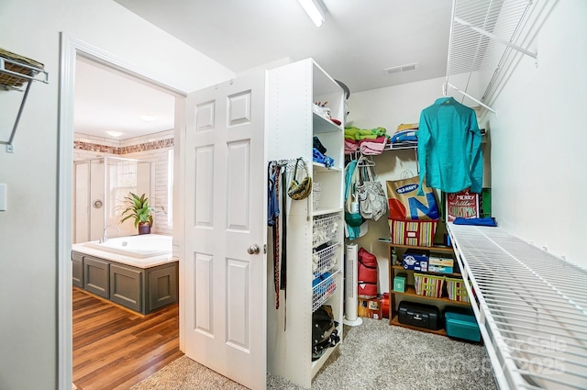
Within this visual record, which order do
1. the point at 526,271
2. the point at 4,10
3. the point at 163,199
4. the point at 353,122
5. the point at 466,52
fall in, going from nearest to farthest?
the point at 526,271 < the point at 4,10 < the point at 466,52 < the point at 353,122 < the point at 163,199

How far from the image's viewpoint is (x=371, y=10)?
173 centimetres

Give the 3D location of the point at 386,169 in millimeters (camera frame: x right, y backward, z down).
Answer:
(1060, -2941, -292)

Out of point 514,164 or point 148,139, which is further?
point 148,139

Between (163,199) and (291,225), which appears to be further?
(163,199)

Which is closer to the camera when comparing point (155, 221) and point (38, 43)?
point (38, 43)

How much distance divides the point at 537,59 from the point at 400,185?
5.03ft

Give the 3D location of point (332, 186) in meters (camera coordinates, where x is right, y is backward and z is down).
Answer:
(0.34, -2.28, -0.07)

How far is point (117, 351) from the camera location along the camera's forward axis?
2.13m

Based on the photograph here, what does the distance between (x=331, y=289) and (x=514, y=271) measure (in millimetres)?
1411

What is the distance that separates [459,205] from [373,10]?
1.75 metres

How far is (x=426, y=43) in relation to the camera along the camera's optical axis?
211 cm

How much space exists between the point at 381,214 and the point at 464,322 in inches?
44.6

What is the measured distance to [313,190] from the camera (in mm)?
1869

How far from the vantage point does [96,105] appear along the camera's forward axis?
11.4ft

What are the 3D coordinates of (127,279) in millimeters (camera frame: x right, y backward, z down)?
(-1858, -2900, 947)

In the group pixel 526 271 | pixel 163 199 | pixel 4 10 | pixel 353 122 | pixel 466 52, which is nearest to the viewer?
pixel 526 271

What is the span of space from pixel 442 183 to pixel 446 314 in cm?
119

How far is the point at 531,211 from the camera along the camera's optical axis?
1.26 metres

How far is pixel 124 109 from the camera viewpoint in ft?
12.0

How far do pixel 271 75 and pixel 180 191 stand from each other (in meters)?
1.18

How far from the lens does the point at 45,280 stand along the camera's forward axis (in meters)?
1.35

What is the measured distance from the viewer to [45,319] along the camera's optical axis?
53.1 inches
